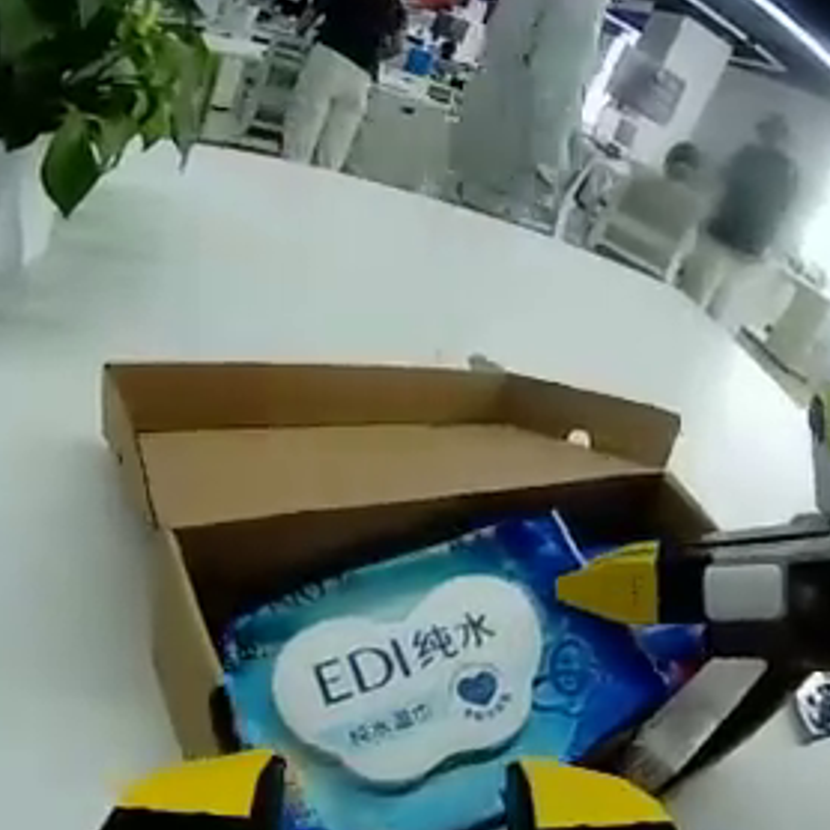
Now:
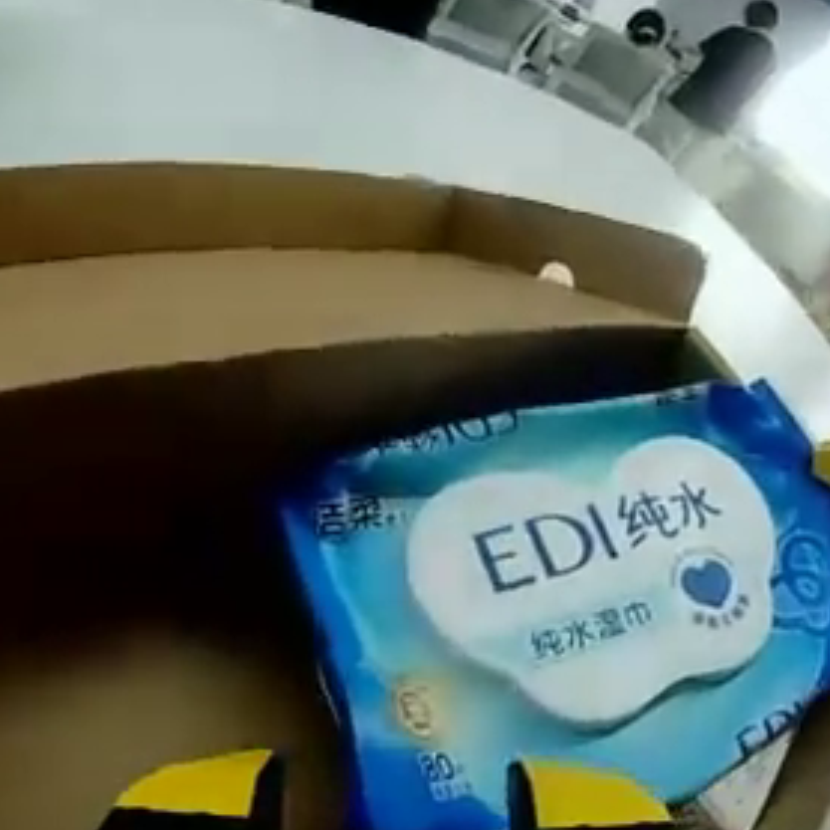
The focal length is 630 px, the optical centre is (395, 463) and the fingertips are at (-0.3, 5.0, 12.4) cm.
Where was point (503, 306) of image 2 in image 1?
[531, 466]
